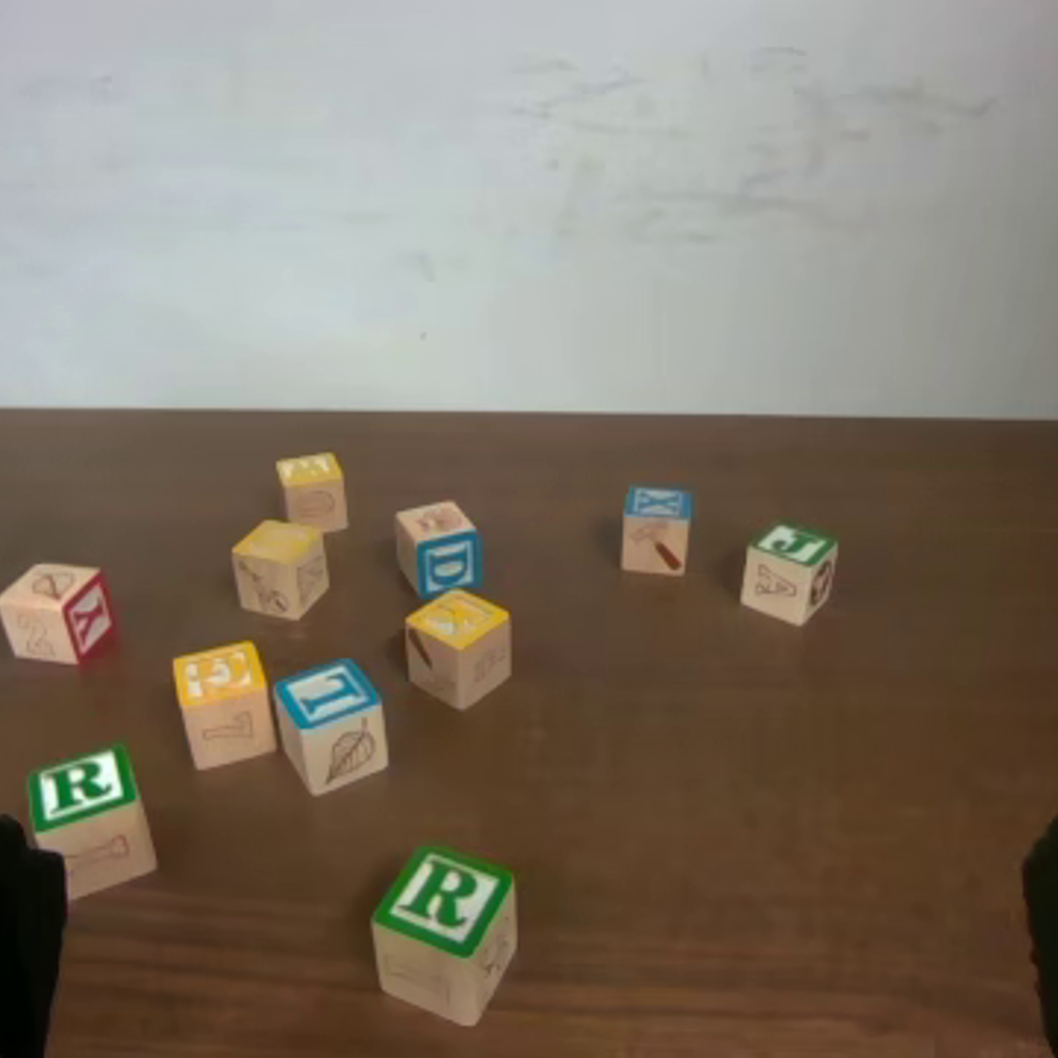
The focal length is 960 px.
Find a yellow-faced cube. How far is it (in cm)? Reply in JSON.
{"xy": [456, 627], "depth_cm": 36.9}
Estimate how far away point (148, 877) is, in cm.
30.5
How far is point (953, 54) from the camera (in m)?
0.51
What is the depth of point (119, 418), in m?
0.63
